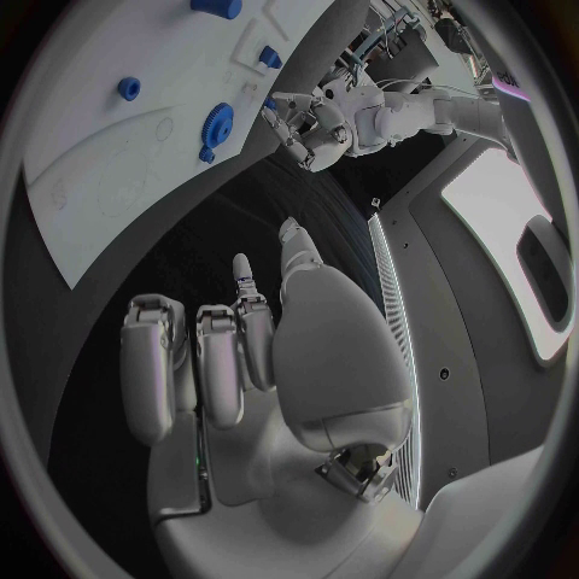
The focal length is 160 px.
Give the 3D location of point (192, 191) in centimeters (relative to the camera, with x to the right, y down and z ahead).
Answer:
(-18.6, -15.7, 27.1)

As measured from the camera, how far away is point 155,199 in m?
0.167

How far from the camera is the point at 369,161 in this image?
6.914 feet

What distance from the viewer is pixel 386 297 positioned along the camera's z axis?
6.462 feet

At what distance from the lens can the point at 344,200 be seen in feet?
7.109

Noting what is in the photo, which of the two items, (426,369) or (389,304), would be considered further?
(389,304)

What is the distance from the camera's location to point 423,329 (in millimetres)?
1358

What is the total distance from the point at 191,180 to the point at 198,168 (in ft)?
0.109

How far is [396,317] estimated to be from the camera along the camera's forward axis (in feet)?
5.631

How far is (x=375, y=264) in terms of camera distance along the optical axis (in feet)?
7.525

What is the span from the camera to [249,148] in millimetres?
400

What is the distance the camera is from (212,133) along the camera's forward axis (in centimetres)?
18.2

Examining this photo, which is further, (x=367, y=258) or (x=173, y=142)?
(x=367, y=258)

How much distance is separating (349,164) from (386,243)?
1.185 m

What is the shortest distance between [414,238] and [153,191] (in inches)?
102.21

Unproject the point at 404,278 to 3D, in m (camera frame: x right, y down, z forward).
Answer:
(1.574, -0.115, 1.805)

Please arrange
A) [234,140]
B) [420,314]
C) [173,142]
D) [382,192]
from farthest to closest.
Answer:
[382,192] → [420,314] → [234,140] → [173,142]

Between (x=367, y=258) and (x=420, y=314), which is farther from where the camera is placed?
(x=367, y=258)

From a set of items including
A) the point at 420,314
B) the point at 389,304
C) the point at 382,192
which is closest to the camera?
the point at 420,314

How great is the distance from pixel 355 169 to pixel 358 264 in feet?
4.981

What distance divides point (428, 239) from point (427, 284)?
51.2 centimetres

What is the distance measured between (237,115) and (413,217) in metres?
2.653

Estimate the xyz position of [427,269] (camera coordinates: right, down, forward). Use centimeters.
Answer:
(171.8, -18.7, 151.3)
